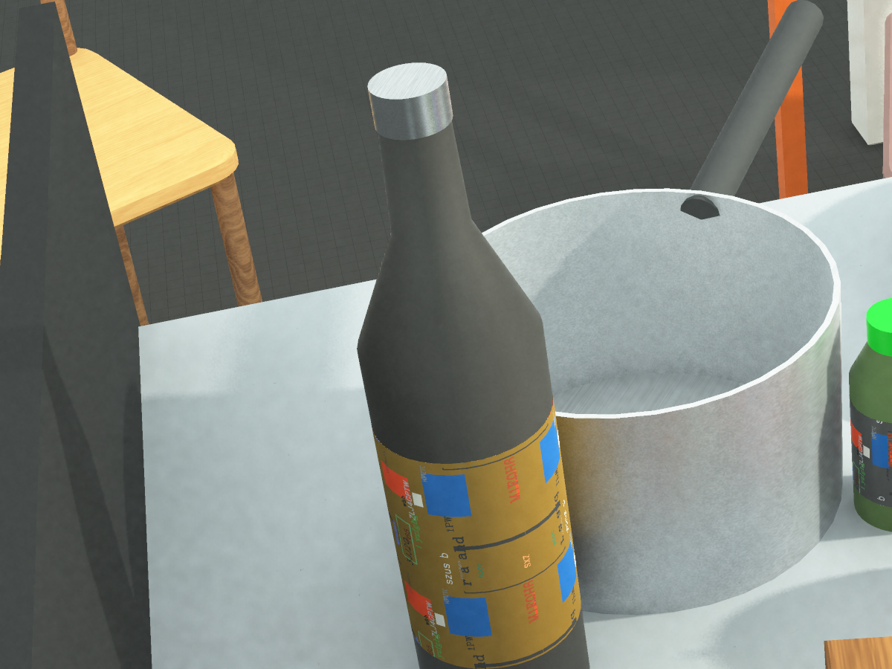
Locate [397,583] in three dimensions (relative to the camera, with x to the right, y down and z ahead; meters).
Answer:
(-0.024, 0.121, 0.996)

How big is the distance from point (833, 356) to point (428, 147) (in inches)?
10.47

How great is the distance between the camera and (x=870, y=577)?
952mm

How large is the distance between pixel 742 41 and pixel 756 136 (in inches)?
89.90

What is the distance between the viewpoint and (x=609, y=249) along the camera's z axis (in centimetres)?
106.9

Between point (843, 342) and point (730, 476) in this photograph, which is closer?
point (730, 476)

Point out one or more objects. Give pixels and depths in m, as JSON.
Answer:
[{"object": "pot", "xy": [686, 337], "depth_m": 1.091}]

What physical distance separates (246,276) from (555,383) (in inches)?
48.24

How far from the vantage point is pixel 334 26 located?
3583 millimetres

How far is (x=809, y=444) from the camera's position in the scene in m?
0.940

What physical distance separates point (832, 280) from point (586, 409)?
0.178m

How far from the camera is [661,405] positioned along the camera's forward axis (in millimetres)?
1082

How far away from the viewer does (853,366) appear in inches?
37.69

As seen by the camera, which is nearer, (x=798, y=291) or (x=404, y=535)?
(x=404, y=535)

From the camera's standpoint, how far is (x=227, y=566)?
3.367 feet

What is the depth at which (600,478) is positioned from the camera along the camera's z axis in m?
0.910

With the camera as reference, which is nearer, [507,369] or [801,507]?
[507,369]

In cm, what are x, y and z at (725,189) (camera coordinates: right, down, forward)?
(14.3, -7.4, 104.7)
